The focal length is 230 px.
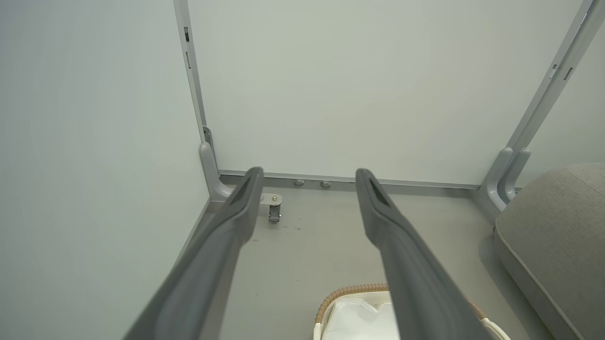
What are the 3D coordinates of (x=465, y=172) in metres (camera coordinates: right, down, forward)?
(0.556, 0.038, 0.784)

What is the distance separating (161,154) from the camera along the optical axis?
0.415 meters

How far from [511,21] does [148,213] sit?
35.40 inches

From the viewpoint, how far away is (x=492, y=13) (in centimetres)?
52.6

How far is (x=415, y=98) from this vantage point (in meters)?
0.642

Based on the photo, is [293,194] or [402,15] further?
[293,194]

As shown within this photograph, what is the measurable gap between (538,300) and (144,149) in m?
0.845

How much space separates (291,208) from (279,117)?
0.984 ft

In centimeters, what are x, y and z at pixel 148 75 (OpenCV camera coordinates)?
(-25.1, -13.9, 36.3)

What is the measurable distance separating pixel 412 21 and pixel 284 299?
719 mm

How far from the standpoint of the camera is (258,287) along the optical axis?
54.3 centimetres

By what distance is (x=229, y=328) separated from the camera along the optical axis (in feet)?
1.532

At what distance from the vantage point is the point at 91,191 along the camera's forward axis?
0.890ft

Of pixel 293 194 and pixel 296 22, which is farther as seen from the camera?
pixel 293 194

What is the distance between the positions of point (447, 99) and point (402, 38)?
226 millimetres

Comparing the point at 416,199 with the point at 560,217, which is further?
the point at 416,199

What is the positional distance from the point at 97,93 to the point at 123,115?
0.162 ft

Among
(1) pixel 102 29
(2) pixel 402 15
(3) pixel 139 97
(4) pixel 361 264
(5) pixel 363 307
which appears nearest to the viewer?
(1) pixel 102 29

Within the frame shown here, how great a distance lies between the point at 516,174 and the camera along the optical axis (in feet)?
2.533

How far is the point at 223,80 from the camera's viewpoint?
24.08 inches

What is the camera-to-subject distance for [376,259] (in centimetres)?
62.3

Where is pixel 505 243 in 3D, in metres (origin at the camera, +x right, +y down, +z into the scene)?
(0.501, 0.206, 0.554)

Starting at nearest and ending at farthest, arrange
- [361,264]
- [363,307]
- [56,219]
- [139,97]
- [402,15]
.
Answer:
[56,219]
[139,97]
[363,307]
[402,15]
[361,264]
